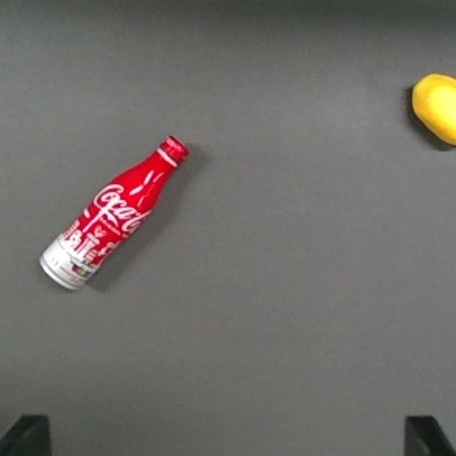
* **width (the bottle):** 2.1 inches
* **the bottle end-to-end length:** 7.6 inches
